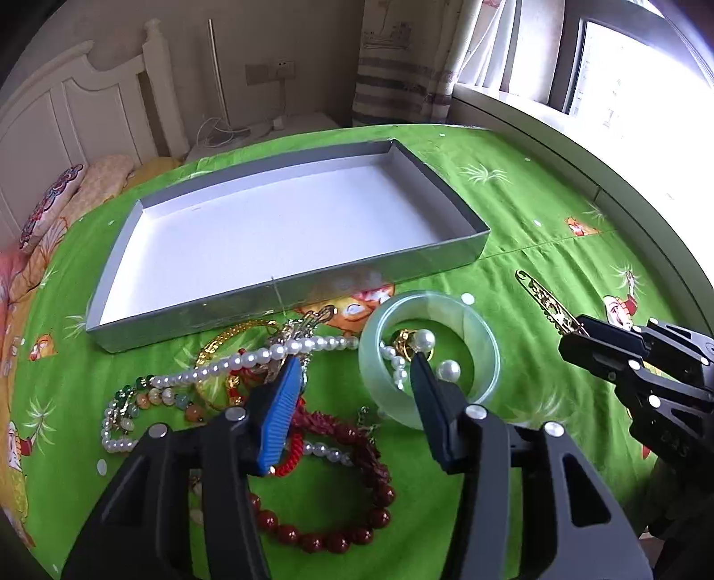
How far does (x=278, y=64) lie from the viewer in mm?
689

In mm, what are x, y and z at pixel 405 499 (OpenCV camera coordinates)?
(24, 100, 104)

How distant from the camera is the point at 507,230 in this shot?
0.727ft

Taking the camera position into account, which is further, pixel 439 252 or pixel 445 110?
pixel 445 110

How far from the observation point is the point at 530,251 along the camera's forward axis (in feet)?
0.674

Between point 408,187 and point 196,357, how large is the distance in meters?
0.232

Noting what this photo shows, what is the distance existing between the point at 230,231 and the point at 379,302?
14.2 cm

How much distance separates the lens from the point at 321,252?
0.198 meters

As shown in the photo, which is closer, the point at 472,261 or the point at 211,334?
the point at 211,334

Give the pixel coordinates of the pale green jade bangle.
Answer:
(428,352)

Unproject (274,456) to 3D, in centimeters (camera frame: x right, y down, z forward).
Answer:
(-2.4, 4.9, 6.9)

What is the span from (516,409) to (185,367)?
200 millimetres

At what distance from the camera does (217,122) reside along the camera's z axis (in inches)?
28.81

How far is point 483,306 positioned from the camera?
173 millimetres

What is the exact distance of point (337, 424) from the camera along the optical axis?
117 mm

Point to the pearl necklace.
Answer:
(250, 359)

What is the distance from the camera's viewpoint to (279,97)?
0.788m

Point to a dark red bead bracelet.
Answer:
(338, 543)

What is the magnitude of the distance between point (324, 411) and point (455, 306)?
0.306 ft

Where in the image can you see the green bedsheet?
(512, 214)

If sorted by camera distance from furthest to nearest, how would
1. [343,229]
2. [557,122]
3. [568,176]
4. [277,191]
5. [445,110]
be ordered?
[445,110] > [557,122] > [568,176] > [277,191] > [343,229]

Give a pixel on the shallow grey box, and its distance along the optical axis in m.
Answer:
[285,232], 0.212 m
